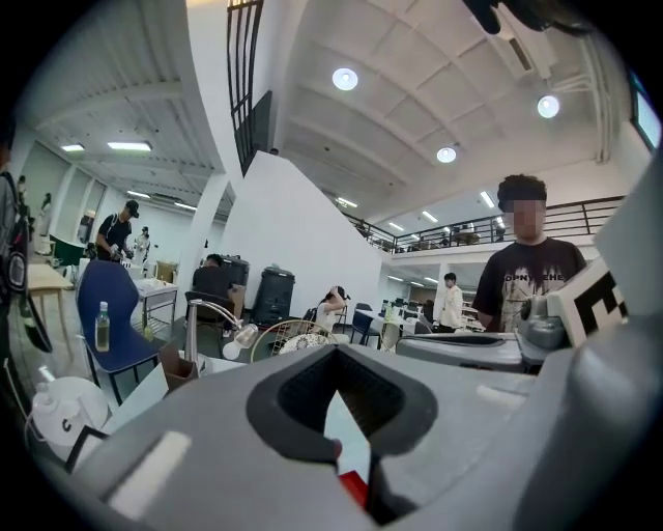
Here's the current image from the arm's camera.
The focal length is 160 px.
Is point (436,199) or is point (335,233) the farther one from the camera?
point (436,199)

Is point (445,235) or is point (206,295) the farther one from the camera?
point (445,235)

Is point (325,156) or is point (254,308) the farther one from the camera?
point (325,156)

